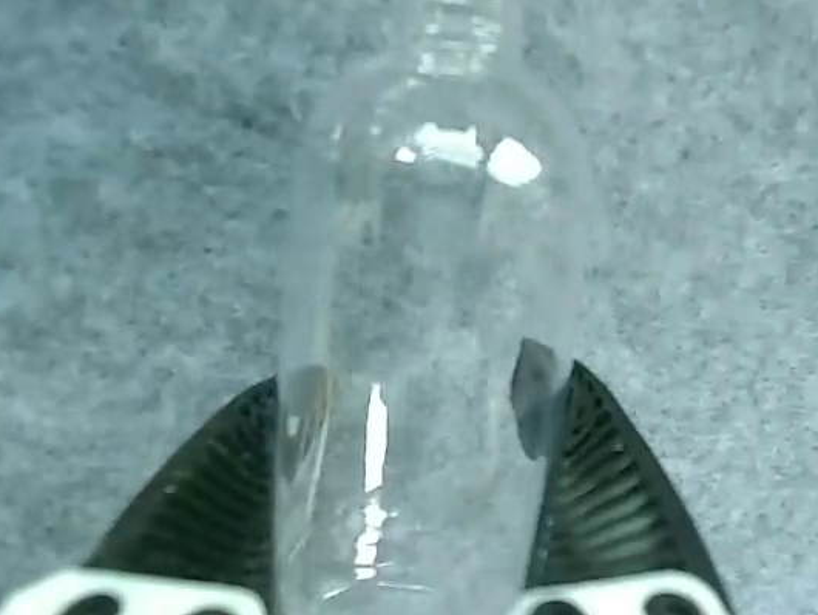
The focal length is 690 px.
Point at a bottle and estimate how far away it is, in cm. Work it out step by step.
Position in the image: (434, 265)
Edge pixels: (286, 263), (578, 288)
Apparent size = sqrt((578 - 286)**2 + (288 - 263)**2) = 293 px
Real size ~ 5.2 cm
Depth = focal length * real size / apparent size = 690 * 5.2 / 293 = 12.2 cm
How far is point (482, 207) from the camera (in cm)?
11.3
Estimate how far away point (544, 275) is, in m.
0.120
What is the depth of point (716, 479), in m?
0.149
